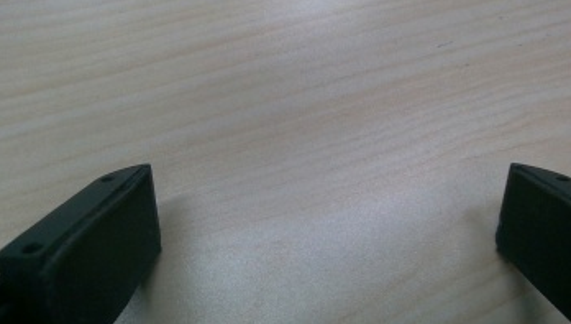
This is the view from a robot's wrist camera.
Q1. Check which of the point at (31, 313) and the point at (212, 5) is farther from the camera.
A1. The point at (212, 5).

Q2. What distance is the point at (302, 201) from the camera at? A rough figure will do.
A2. 0.13 metres.

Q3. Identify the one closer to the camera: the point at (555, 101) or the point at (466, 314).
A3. The point at (466, 314).

